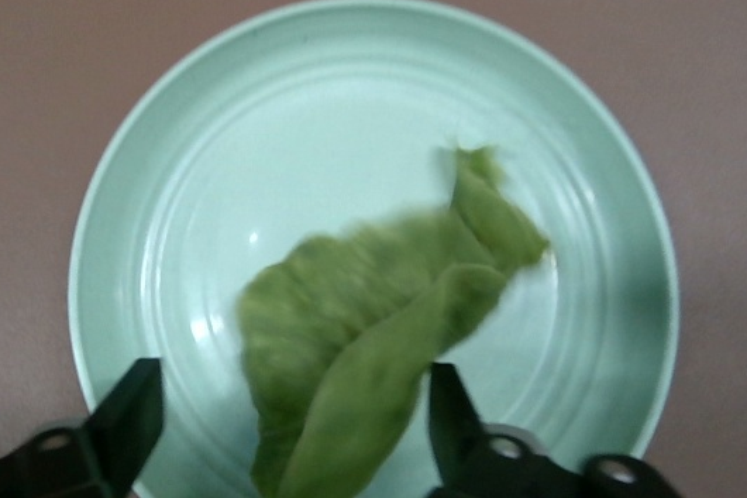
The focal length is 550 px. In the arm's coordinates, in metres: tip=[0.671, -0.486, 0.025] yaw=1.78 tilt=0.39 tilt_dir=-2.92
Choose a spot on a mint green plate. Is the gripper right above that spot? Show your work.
Mint green plate: pixel (312, 120)
Spot straight below the gripper: (297, 395)
Error right in the picture ≈ 0.004 m
Error up in the picture ≈ 0.101 m
Picture right, in the arm's axes = (cos(yaw), sin(yaw)) = (cos(1.78), sin(1.78)) = (-0.208, 0.978)
Picture up, in the arm's axes = (-sin(yaw), cos(yaw)) = (-0.978, -0.208)
Move = error right × picture right + error up × picture up = 0.004 × (-0.208, 0.978) + 0.101 × (-0.978, -0.208) = (-0.100, -0.017) m
Goal = tip + move = (0.671, -0.486) + (-0.100, -0.017) = (0.571, -0.503) m
Length of the move = √((-0.100)² + (-0.017)²) = 0.101 m
Lined up (within 0.02 m)? 0.101 ≥ 0.02, so no
